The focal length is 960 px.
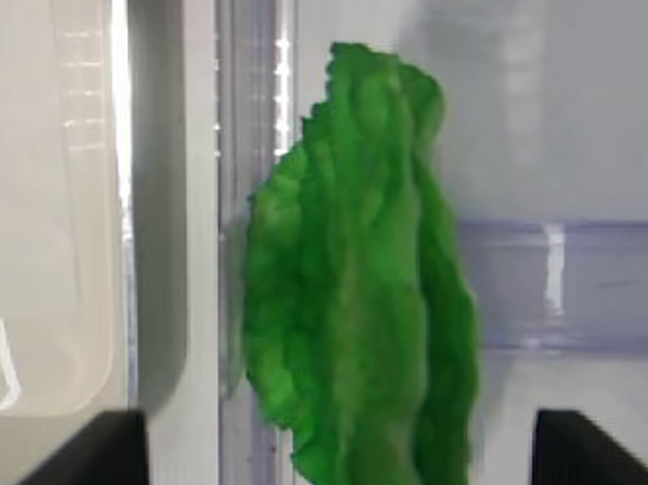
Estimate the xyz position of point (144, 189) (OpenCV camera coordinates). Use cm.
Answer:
(-4.2, -1.2, 22.6)

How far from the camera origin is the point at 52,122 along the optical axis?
0.753ft

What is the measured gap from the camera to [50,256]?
9.30 inches

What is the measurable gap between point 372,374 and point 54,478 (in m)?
0.041

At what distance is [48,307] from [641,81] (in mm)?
152

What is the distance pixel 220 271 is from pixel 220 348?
0.020 meters

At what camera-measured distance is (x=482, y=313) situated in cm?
23.6

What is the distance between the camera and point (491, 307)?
23.6 centimetres

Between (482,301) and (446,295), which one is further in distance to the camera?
(482,301)

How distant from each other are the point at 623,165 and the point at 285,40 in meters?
0.085

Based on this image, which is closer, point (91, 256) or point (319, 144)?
point (319, 144)

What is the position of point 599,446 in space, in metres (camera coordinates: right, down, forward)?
(0.031, 0.023, 0.106)

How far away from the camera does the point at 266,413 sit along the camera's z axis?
0.227 meters

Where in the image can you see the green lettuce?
[366, 405]

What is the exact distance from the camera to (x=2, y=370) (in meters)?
0.243

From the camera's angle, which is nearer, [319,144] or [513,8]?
[319,144]

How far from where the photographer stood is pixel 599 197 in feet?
0.752

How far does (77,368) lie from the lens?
24.2 centimetres
